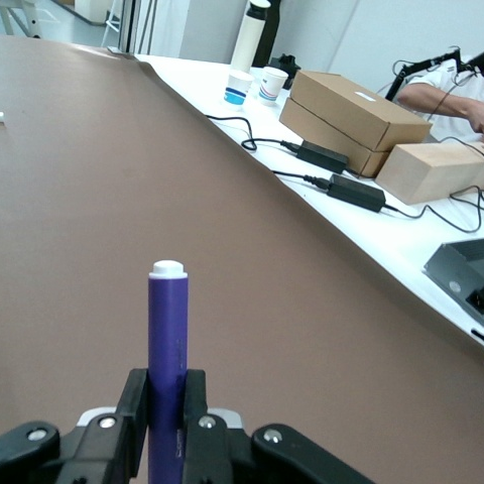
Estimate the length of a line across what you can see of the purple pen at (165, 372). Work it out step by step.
True size ≈ 1.5 cm
Opposite edges: (148, 372), (186, 372)
Size in the image = 186 - 148 = 38 px
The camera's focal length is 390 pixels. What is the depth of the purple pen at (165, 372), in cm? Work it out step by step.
Distance from the camera = focal length * true size / size in the image = 390 * 1.5 / 38 = 15.4 cm
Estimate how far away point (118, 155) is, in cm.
64.4
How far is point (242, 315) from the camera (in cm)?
44.1
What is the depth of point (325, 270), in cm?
54.0
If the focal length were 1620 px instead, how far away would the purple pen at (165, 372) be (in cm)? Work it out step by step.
Distance from the camera = focal length * true size / size in the image = 1620 * 1.5 / 38 = 63.9 cm
